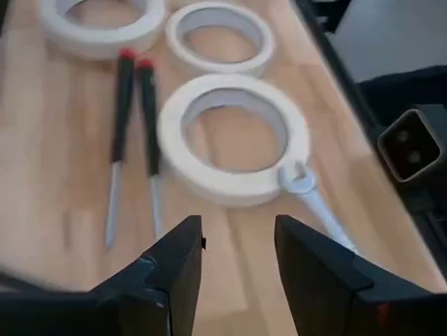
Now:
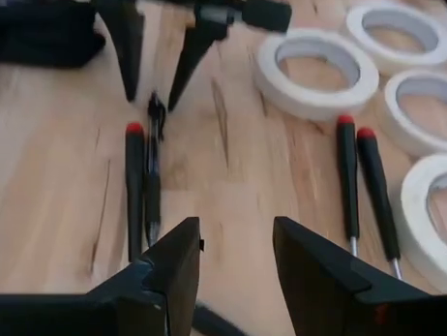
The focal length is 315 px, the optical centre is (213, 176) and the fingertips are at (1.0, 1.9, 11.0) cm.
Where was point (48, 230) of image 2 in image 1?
out of view
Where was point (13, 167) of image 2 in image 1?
out of view
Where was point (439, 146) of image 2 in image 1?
[210, 68]
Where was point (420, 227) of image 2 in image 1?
[172, 141]
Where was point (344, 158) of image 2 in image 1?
[122, 91]
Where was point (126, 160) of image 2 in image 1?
out of view
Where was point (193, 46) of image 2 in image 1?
out of view
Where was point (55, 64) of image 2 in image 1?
out of view
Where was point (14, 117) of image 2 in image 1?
out of view
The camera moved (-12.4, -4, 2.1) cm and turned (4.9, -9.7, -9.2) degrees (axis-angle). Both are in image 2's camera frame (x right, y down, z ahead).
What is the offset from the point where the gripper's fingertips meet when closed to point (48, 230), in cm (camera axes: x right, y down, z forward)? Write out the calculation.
In image 1: out of view, so can't triangulate
Depth by eye ≈ 20.5 cm
Right of the camera = (x − centre x) × depth ÷ focal length = (48 − 213) × 20.5 ÷ 315 = -10.7 cm
Down from the camera = (y − centre y) × depth ÷ focal length = (230 − 176) × 20.5 ÷ 315 = 3.5 cm
Offset = (right, down, depth) − fingertips = (-10.7, 3.5, 20.5) − (1.0, 1.9, 11.0) = (-11.7, 1.6, 9.5) cm
If I closed now, would that point be between the fingertips? no
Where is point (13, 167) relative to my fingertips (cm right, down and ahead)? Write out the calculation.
In image 1: out of view, so can't triangulate
Depth by eye ≈ 23.1 cm
Right of the camera ≈ -14.9 cm
Down from the camera ≈ -0.7 cm
Offset = (right, down, depth) − fingertips = (-14.9, -0.7, 23.1) − (1.0, 1.9, 11.0) = (-15.9, -2.6, 12.1) cm
If I closed now, would that point be between the fingertips? no
